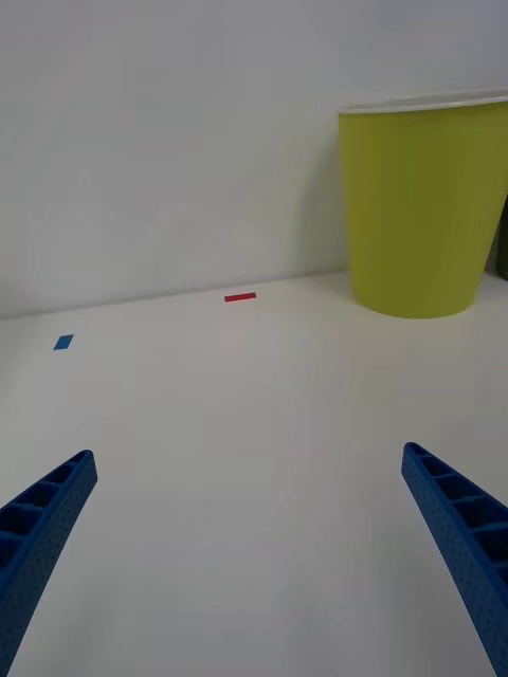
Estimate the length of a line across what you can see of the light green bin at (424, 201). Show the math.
True size ≈ 23.4 cm
Edges: (422, 106), (435, 317)
Apparent size = √((435 − 422)² + (317 − 106)²) = 211 px
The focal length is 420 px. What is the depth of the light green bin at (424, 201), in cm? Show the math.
Depth = focal length × true size / apparent size = 420 × 23.4 / 211 = 46.6 cm
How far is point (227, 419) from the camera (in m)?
0.38
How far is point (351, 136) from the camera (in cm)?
44.3
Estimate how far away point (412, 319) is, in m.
0.50
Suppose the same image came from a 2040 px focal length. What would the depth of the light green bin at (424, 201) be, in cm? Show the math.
Depth = focal length × true size / apparent size = 2040 × 23.4 / 211 = 226.2 cm
